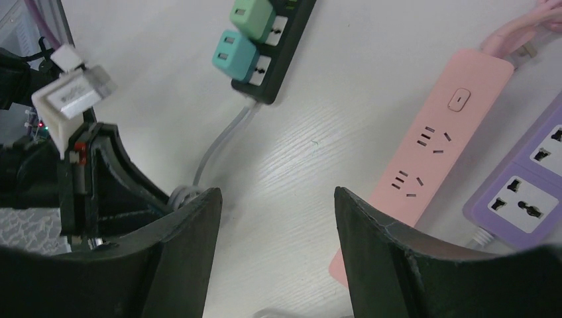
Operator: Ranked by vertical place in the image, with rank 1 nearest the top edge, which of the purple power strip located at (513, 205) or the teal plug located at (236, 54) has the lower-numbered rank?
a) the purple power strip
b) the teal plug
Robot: b
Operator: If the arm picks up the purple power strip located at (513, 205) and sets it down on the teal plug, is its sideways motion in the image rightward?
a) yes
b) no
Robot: b
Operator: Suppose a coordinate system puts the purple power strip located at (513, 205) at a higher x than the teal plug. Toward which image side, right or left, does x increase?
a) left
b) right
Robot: b
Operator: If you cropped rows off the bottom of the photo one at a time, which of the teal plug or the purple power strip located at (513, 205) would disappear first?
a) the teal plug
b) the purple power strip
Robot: b
